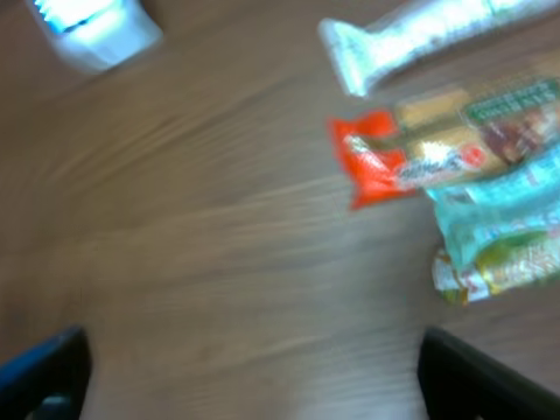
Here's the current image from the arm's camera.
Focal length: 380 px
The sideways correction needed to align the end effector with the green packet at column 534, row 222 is 8.7 inches to the right.
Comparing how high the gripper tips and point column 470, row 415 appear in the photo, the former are higher.
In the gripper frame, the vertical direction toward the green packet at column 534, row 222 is down.
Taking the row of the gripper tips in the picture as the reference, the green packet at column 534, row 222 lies above it.
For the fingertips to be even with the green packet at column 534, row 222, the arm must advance 7.7 inches.
